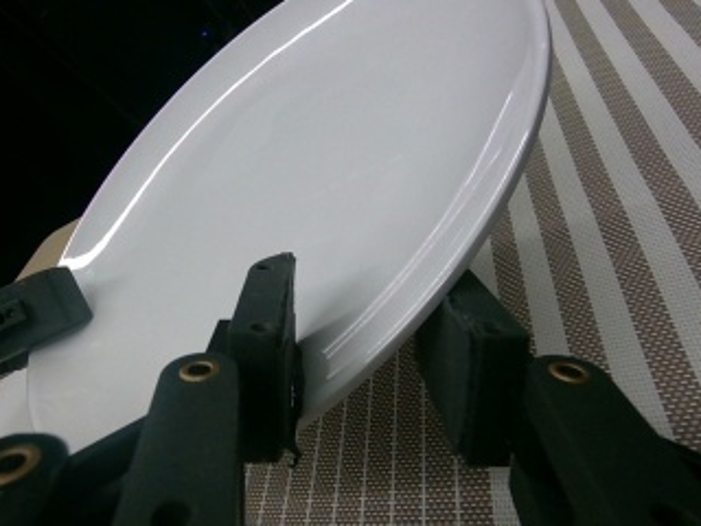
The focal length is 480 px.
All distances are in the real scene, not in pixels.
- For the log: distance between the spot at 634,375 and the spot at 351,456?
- 111 mm
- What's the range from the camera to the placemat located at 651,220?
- 203 mm
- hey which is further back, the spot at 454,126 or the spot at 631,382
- The spot at 631,382
